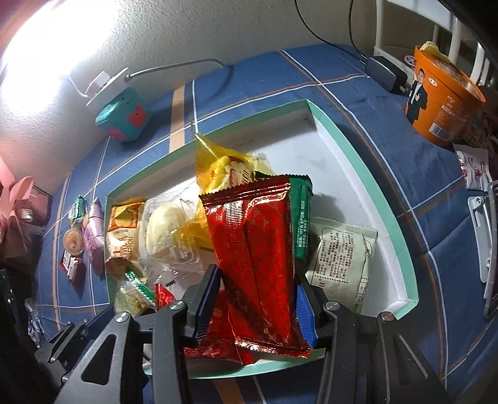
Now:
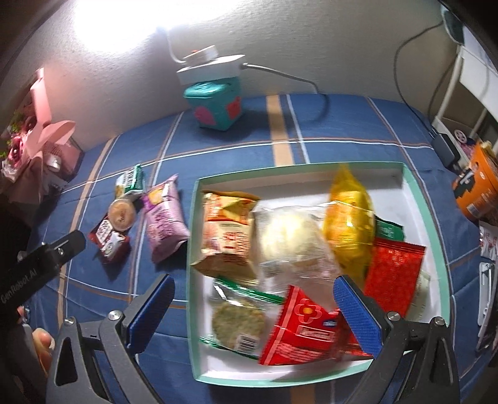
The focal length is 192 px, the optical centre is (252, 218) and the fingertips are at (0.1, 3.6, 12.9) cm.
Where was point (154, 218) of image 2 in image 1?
[86, 238]
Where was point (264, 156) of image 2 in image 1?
[162, 152]
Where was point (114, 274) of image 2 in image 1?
[81, 292]
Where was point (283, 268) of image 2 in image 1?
[148, 262]
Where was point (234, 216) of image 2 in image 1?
[125, 222]
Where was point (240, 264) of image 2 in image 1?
[129, 265]
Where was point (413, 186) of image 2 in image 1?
[325, 122]
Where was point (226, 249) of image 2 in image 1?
[114, 254]
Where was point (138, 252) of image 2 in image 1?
[89, 269]
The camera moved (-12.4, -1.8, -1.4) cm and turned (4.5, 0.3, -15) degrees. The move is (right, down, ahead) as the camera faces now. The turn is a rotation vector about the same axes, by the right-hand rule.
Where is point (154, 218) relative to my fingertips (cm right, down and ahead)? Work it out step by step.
Match in image 1: (86, 238)
Lens distortion: too large to triangulate
Estimated depth ≈ 21.3 cm
Right of the camera ≈ -11.9 cm
Down from the camera ≈ 0.0 cm
From the fingertips = (right, down, depth) - fingertips = (-11.9, 0.0, 21.3) - (0.1, 3.6, 12.9) = (-12.0, -3.6, 8.4) cm
Would the fingertips close on that exact spot? no
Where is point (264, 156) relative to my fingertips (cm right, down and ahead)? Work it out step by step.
Match in image 1: (162, 152)
Lens distortion: too large to triangulate
Estimated depth ≈ 27.0 cm
Right of the camera ≈ 1.8 cm
Down from the camera ≈ -9.1 cm
From the fingertips = (right, down, depth) - fingertips = (1.8, -9.1, 27.0) - (0.1, 3.6, 12.9) = (1.7, -12.7, 14.1) cm
Would the fingertips close on that exact spot? no
